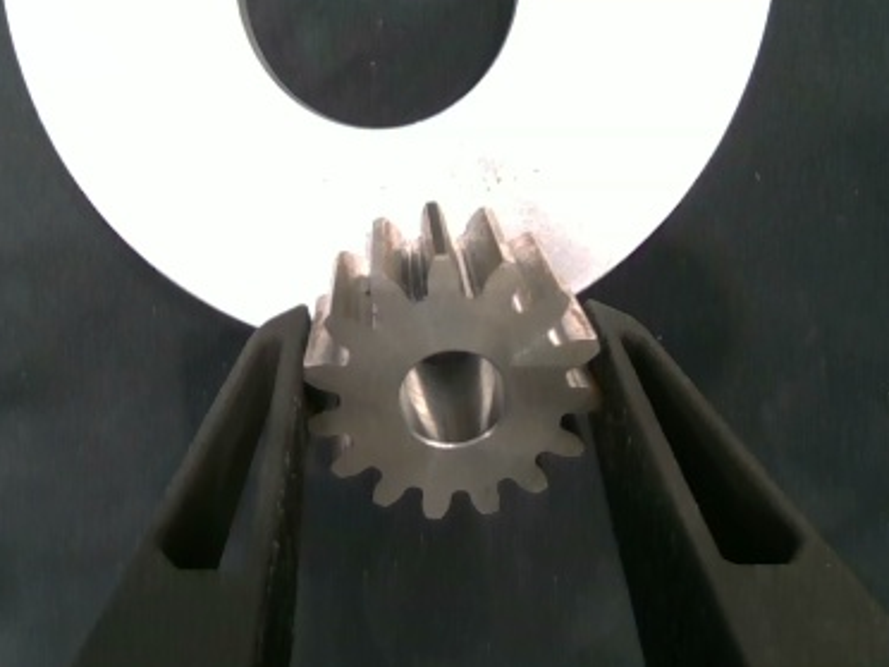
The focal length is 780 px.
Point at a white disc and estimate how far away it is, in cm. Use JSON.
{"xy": [125, 151], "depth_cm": 15.0}
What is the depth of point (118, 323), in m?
0.170
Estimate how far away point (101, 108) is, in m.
0.148
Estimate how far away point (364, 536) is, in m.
0.182
